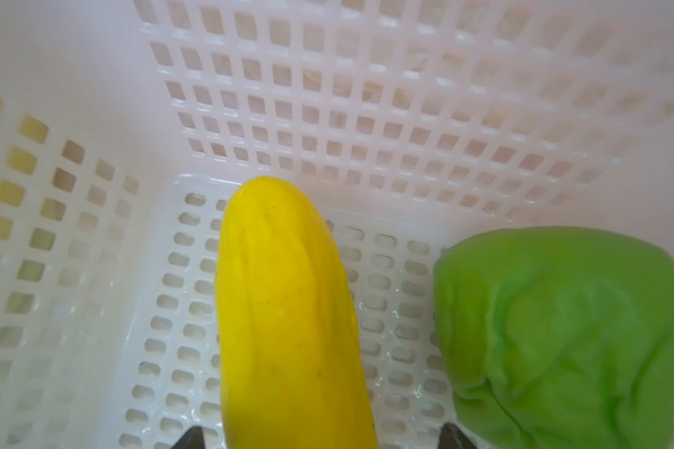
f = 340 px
Q: Does the right side of the frame lie nearer to the green fruit at (558, 350) than the left side does?
Options: yes | no
A: yes
Q: If the robot grabbed the green fruit at (558, 350) when it meant to grab the long yellow fruit at (292, 355), did it err to the right or left?
Options: left | right
A: right
